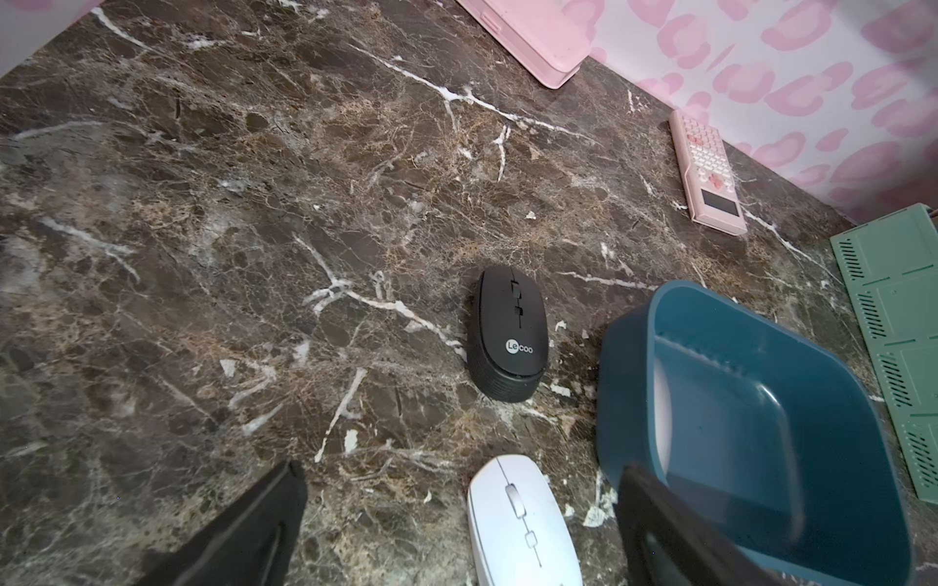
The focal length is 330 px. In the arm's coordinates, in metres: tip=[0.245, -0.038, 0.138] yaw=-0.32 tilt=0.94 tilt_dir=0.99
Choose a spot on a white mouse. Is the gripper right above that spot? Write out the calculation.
White mouse: at (522, 546)
Spot straight below the gripper: (390, 465)
Error right in the picture: about 0.073 m
Error up in the picture: about -0.039 m
Picture right, in the arm's axes = (cos(yaw), sin(yaw)) = (cos(-0.32), sin(-0.32)) = (0.949, -0.315)
Picture up, in the arm's axes = (-sin(yaw), cos(yaw)) = (0.315, 0.949)
Move = error right * picture right + error up * picture up = 0.073 * (0.949, -0.315) + (-0.039) * (0.315, 0.949) = (0.057, -0.060) m
Target = tip + move = (0.245, -0.038) + (0.057, -0.060) = (0.302, -0.098) m
Length of the move = sqrt(0.057^2 + (-0.060)^2) = 0.083 m
Lined up (within 0.02 m)? 0.083 >= 0.02, so no
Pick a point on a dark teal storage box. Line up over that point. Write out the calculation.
Dark teal storage box: at (779, 467)
Spot straight below the gripper: (390, 465)
Error right in the picture: about 0.357 m
Error up in the picture: about -0.007 m
Picture right, in the arm's axes = (cos(yaw), sin(yaw)) = (cos(-0.32), sin(-0.32)) = (0.949, -0.315)
Picture up, in the arm's axes = (-sin(yaw), cos(yaw)) = (0.315, 0.949)
Move = error right * picture right + error up * picture up = 0.357 * (0.949, -0.315) + (-0.007) * (0.315, 0.949) = (0.337, -0.119) m
Target = tip + move = (0.245, -0.038) + (0.337, -0.119) = (0.582, -0.157) m
Length of the move = sqrt(0.337^2 + (-0.119)^2) = 0.357 m
Lined up before the move (within 0.02 m)? 0.357 >= 0.02, so no
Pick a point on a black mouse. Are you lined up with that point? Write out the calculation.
Black mouse: at (506, 348)
Spot straight below the gripper: (390, 465)
Error right in the picture: about 0.067 m
Error up in the picture: about 0.066 m
Picture right, in the arm's axes = (cos(yaw), sin(yaw)) = (cos(-0.32), sin(-0.32)) = (0.949, -0.315)
Picture up, in the arm's axes = (-sin(yaw), cos(yaw)) = (0.315, 0.949)
Move = error right * picture right + error up * picture up = 0.067 * (0.949, -0.315) + 0.066 * (0.315, 0.949) = (0.084, 0.042) m
Target = tip + move = (0.245, -0.038) + (0.084, 0.042) = (0.329, 0.004) m
Length of the move = sqrt(0.084^2 + 0.042^2) = 0.094 m
Lined up (within 0.02 m)? 0.094 >= 0.02, so no
